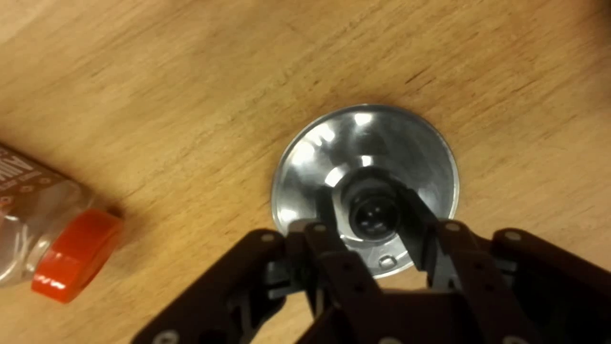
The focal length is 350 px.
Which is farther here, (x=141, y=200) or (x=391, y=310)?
(x=141, y=200)

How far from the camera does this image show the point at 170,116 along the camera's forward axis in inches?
6.73

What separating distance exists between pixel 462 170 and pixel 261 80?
4.44 inches

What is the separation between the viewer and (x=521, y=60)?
0.167 meters

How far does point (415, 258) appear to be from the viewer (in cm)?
15.0

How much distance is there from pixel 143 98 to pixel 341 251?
12.2 centimetres

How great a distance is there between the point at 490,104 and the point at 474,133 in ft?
0.050

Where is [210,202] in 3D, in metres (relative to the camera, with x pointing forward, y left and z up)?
(0.185, 0.051, -0.015)

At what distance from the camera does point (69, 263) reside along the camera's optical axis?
0.486 ft

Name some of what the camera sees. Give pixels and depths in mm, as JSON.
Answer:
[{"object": "black knob", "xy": [374, 217], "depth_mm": 167}, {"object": "lid", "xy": [415, 143], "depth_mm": 173}, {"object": "red cap", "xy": [78, 255], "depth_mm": 150}]

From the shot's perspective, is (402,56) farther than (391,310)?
Yes

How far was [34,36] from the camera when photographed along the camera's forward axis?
158 mm

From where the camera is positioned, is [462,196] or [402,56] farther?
[462,196]

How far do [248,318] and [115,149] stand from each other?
0.394 ft

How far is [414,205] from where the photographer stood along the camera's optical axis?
0.503ft

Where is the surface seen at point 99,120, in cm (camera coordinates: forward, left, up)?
(17.1, 10.1, 2.6)

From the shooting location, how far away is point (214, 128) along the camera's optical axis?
173 millimetres

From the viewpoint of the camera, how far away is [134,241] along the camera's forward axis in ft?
0.627
